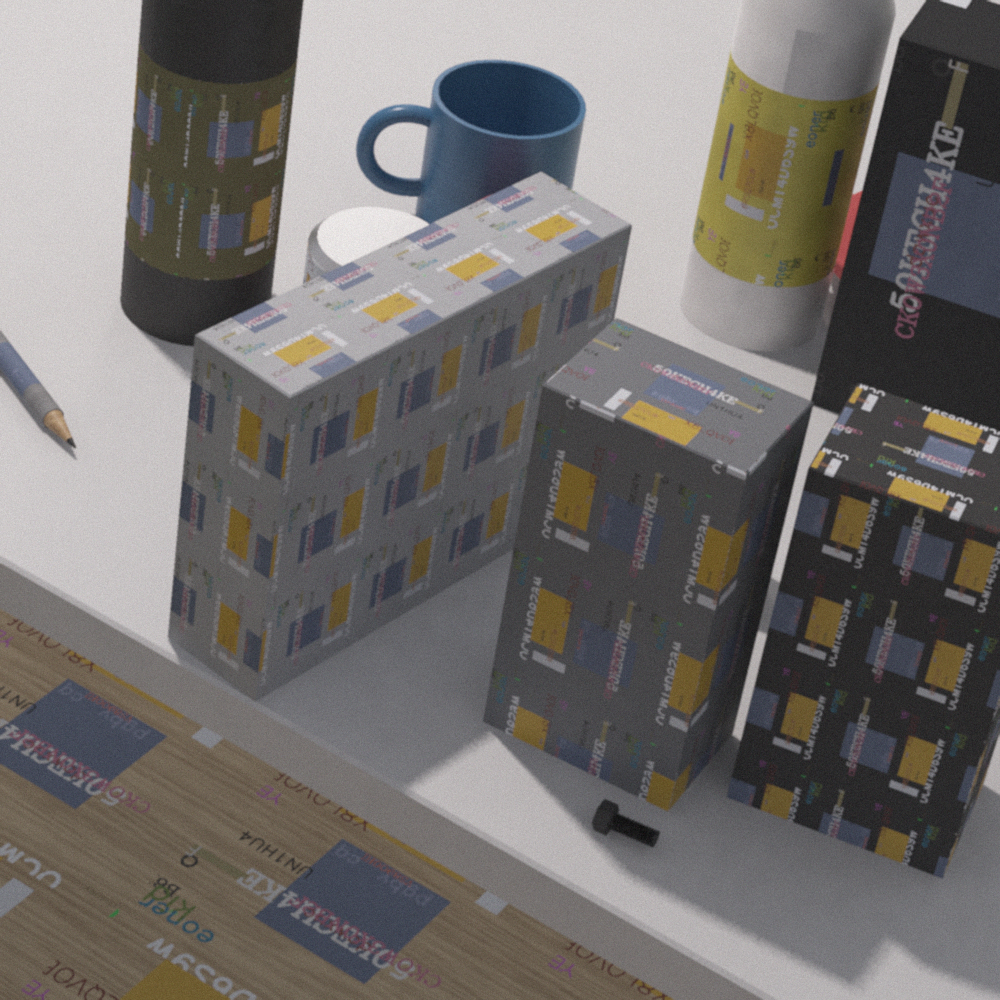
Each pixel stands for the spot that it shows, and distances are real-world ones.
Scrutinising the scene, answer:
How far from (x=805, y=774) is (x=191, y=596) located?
27.2cm

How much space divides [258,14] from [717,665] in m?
0.383

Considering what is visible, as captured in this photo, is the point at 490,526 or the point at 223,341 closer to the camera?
the point at 223,341

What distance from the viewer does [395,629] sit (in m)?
1.342

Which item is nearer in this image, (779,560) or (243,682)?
(243,682)

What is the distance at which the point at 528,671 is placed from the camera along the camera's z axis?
127.1 centimetres

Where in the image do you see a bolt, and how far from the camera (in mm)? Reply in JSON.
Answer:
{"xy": [622, 824], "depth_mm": 1249}

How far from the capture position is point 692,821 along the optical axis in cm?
126.8

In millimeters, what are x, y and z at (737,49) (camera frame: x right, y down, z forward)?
(117, -223, 1485)

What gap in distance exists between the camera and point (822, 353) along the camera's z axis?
59.37 inches

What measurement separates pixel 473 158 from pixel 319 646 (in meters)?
0.354

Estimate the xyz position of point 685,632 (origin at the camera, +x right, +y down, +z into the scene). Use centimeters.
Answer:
(7.5, 5.4, 121.6)

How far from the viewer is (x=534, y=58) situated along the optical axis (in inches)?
69.93

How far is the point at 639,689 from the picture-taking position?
1244mm

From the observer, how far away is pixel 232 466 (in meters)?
1.235

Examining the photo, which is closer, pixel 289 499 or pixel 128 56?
pixel 289 499

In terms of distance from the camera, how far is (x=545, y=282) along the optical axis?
1.299 meters

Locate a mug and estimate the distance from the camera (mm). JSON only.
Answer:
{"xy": [477, 153], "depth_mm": 1556}

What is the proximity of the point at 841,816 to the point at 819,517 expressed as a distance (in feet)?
0.487
